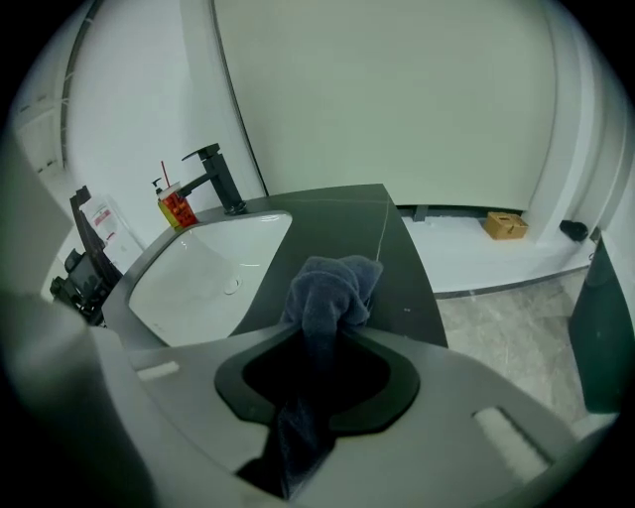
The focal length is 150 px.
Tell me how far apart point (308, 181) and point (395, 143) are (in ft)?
1.235

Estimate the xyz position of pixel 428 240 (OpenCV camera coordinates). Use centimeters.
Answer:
(48.2, -4.7, 59.3)

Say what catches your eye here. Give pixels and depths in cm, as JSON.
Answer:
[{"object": "blue cloth", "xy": [333, 284], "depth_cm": 9.7}]

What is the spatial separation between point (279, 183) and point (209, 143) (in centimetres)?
32.6

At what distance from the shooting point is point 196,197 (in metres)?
0.456

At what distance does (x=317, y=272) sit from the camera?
0.330 feet

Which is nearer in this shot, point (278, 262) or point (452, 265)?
point (278, 262)

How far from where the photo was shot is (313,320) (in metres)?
0.089

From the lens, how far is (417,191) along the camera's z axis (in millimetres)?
553

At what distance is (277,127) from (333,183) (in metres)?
0.317

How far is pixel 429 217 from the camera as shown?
681 mm

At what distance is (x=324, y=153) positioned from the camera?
20.14 inches

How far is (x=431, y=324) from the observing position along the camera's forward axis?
92 millimetres

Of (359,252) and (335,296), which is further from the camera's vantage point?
(359,252)

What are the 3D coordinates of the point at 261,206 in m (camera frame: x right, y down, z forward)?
(-0.149, -0.109, 0.344)

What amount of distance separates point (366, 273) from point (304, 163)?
0.586m

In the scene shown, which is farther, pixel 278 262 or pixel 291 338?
pixel 278 262

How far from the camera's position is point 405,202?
0.603m
